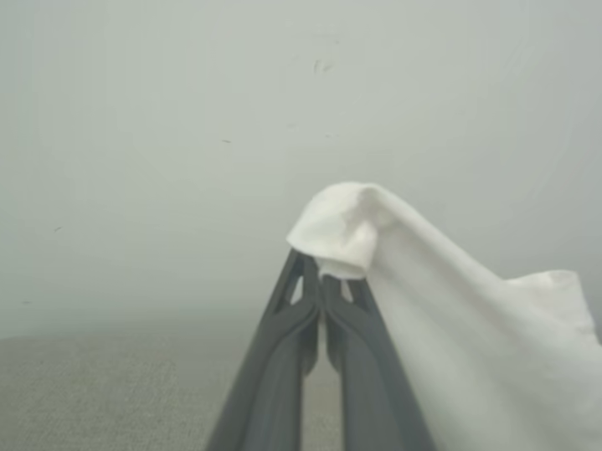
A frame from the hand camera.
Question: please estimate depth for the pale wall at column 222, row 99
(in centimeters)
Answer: 47.4 centimeters.

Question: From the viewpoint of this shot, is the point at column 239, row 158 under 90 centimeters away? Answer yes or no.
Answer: Yes.

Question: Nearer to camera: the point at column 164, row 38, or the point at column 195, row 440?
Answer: The point at column 195, row 440.

